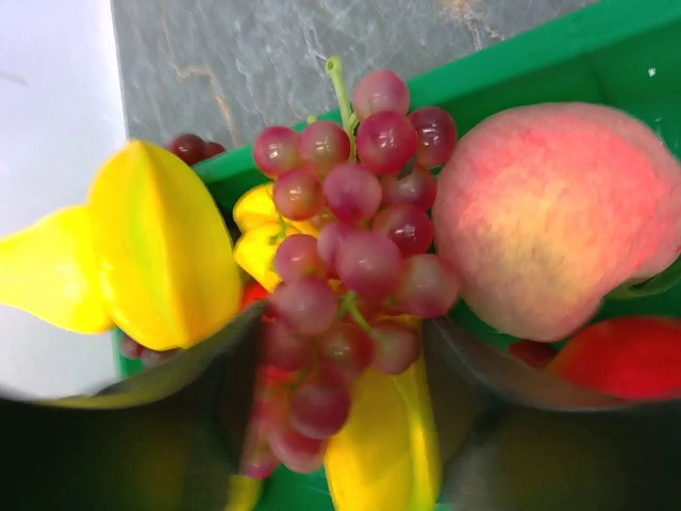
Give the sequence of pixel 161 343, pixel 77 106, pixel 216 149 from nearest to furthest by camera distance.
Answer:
pixel 161 343
pixel 216 149
pixel 77 106

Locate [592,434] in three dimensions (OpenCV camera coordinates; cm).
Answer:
(2.5, 1.8, 4.2)

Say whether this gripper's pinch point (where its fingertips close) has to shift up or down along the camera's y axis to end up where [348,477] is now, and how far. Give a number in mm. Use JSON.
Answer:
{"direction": "down", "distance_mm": 64}

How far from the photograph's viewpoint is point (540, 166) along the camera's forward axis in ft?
0.36

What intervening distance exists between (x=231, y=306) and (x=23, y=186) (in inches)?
10.99

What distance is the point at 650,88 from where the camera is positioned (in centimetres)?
12.2

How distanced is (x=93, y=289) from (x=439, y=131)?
0.21m

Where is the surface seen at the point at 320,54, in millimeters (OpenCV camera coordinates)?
(-15, -117, 241)

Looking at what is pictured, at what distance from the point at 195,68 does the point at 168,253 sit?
21.5 centimetres

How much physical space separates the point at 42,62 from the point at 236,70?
214mm

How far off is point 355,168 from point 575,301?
0.234 feet

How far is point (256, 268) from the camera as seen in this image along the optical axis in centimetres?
18.0

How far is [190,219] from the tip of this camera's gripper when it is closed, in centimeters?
8.1

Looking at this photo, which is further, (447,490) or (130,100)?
(130,100)

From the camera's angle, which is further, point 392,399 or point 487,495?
point 392,399

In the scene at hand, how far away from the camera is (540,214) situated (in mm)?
107

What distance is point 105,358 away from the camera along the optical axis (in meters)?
0.38

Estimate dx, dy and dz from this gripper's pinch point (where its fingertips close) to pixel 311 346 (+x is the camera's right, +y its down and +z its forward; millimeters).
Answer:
(-9, 7, -29)

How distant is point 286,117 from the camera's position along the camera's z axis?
0.858 feet

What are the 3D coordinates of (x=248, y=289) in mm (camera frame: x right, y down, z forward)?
(-47, 15, 201)

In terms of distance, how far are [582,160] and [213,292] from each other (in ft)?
0.49

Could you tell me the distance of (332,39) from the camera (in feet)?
0.77

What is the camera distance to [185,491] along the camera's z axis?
67 millimetres

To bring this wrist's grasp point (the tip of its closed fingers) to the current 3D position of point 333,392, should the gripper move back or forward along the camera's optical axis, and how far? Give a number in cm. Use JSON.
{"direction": "back", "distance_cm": 2.9}

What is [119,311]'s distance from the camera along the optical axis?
176 mm

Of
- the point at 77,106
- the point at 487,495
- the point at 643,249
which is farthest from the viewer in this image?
the point at 77,106

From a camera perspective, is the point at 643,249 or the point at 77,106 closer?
the point at 643,249
